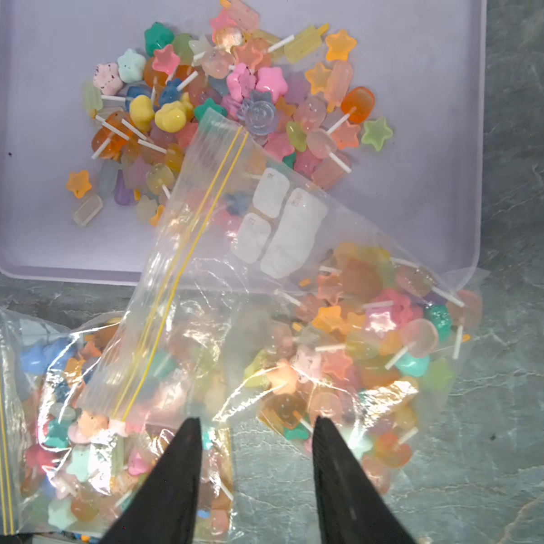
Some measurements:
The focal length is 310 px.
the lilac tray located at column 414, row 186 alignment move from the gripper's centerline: right by 0.12 m, then up by 0.04 m
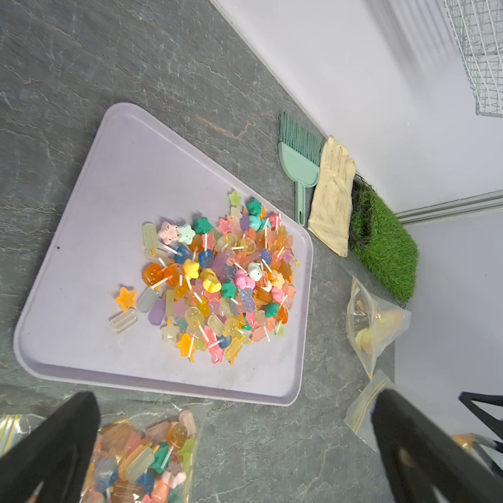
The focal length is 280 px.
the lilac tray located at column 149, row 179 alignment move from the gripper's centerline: left by 0.09 m, then up by 0.01 m
